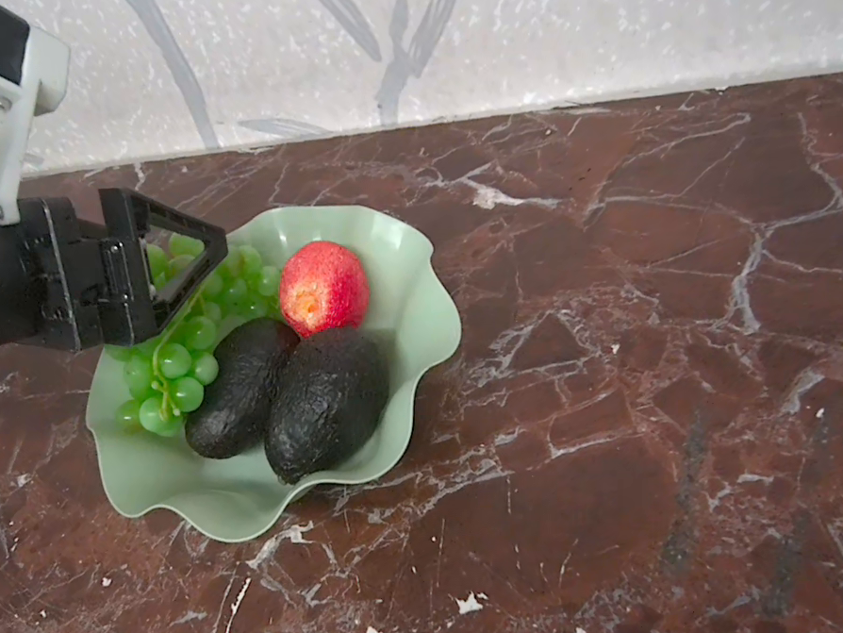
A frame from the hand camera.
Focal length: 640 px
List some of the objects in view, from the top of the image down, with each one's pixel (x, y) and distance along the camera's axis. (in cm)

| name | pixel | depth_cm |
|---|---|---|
| red apple | [324, 285] | 38.2 |
| light green bowl | [416, 323] | 36.6 |
| dark avocado | [332, 393] | 34.9 |
| dark avocado | [231, 417] | 37.0 |

